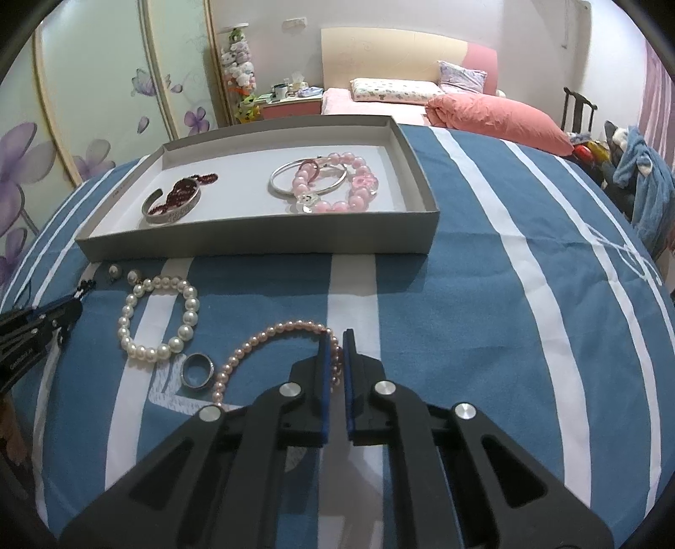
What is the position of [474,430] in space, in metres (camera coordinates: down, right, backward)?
(0.044, 0.039, -0.056)

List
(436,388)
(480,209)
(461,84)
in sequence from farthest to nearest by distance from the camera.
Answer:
(461,84)
(480,209)
(436,388)

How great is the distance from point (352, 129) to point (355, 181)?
0.12m

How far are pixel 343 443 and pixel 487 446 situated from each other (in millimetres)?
64

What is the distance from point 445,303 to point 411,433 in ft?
0.31

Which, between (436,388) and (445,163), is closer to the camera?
(436,388)

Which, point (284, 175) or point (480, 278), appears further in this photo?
point (284, 175)

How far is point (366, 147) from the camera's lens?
10.59 inches

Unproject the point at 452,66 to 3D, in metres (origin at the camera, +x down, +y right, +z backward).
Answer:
(-1.595, 0.893, -1.349)

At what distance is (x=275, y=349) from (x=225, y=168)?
228 millimetres

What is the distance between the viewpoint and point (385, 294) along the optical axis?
145mm

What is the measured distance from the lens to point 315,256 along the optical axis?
165 mm

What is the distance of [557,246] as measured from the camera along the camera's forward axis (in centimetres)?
16.4

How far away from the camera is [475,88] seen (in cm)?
142.0

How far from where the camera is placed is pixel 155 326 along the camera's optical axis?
135 millimetres

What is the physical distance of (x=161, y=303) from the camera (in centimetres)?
14.6

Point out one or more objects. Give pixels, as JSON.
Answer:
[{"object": "pink pearl bracelet", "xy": [252, 346]}]

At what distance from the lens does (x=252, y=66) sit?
1436mm
